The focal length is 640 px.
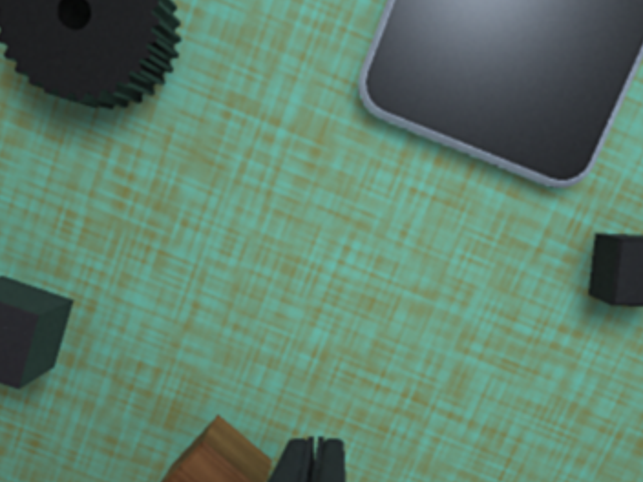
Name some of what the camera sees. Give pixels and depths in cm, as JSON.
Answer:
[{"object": "phone", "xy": [534, 0], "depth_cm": 18.8}, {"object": "block", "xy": [6, 331], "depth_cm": 18.8}, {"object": "cube", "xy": [214, 479], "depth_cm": 18.9}, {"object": "gear", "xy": [57, 6], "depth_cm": 18.0}]

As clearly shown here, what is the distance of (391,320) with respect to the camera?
207 millimetres

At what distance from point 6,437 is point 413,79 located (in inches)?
7.04

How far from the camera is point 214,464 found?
18.9cm

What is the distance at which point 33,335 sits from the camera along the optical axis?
188 millimetres

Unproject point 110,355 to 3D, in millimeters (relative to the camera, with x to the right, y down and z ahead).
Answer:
(-70, 38, 213)

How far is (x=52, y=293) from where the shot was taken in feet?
0.691

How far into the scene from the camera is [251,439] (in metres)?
0.213

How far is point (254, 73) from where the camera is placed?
20.2cm

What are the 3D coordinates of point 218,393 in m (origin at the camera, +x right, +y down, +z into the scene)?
(-0.035, 0.051, 0.212)

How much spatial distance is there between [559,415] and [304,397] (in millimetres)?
86

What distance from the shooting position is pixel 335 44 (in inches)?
7.88

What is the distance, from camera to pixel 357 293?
0.207 m
